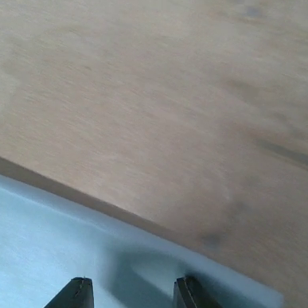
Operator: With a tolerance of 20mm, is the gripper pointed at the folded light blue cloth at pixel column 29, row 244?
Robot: No
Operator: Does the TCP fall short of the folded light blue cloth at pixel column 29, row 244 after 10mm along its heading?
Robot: Yes
